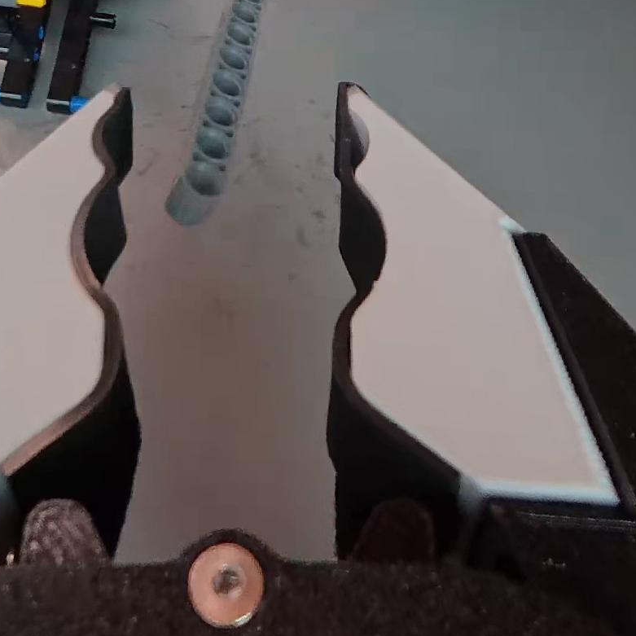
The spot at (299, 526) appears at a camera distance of 17.7 cm.
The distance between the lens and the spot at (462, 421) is 7.5 cm.
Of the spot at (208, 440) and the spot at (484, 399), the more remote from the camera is the spot at (208, 440).
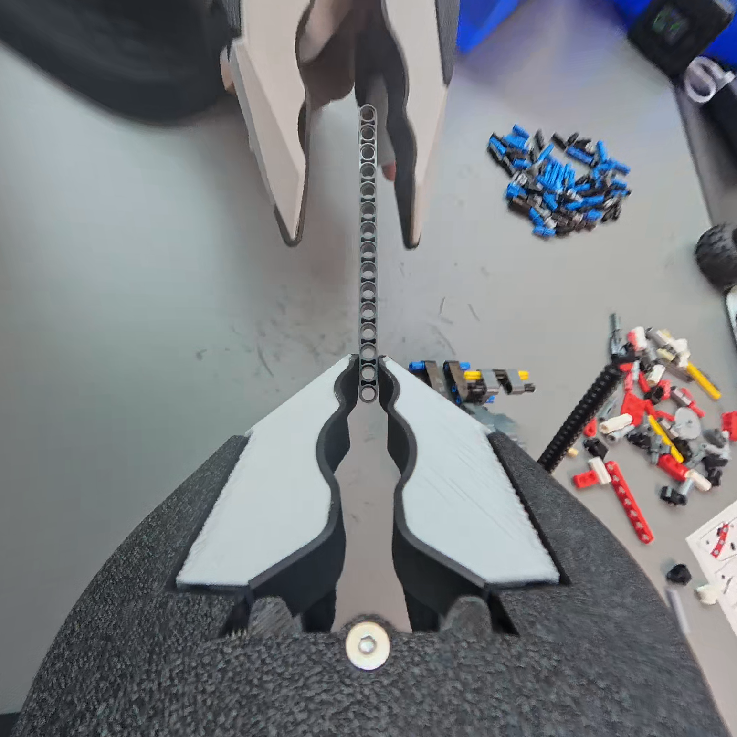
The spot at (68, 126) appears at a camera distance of 21.9 cm.
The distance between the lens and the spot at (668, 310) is 32.5 cm.
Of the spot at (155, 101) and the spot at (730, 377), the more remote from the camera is the spot at (730, 377).
